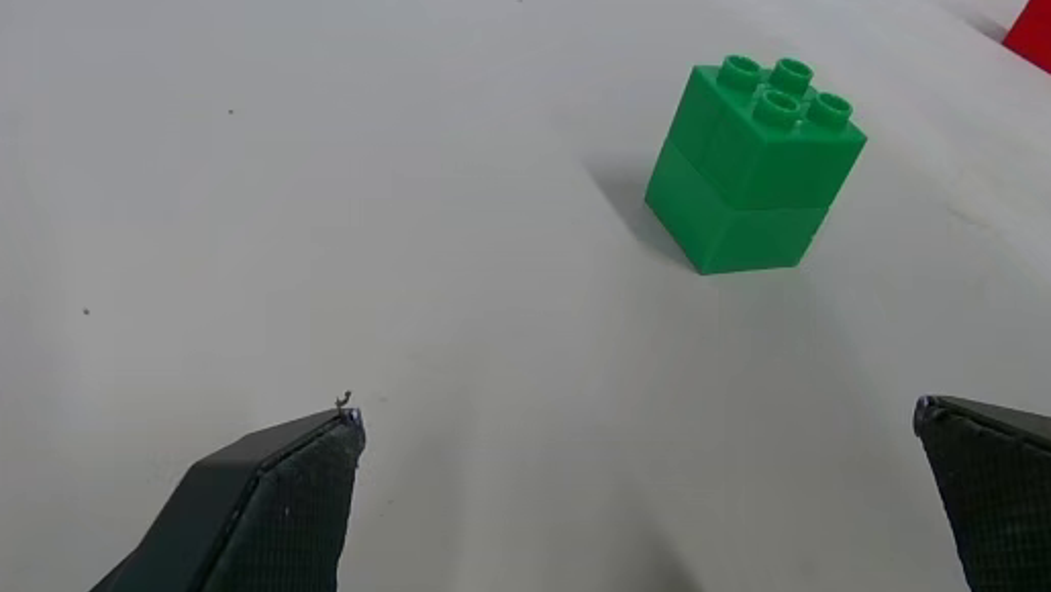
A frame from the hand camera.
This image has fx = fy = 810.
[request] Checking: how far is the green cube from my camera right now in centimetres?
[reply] 17.3
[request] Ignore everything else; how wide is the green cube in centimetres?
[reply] 4.2
